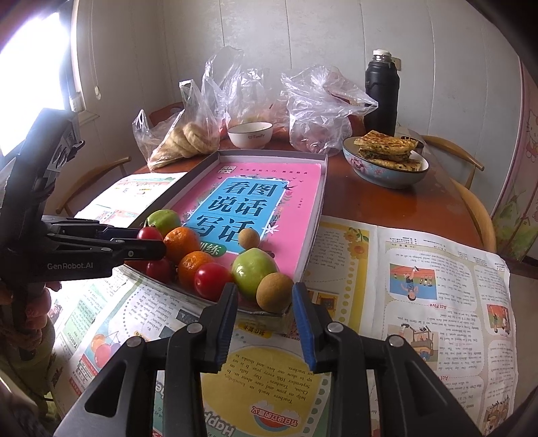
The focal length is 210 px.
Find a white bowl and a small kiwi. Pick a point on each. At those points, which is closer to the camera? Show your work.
White bowl: pixel (247, 135), depth ≈ 43.3 cm
Small kiwi: pixel (273, 293), depth ≈ 12.9 cm
Depths: 12.9 < 43.3
Closer: small kiwi
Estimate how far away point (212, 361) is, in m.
0.063
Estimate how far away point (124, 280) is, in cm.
21.4
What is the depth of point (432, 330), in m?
0.136
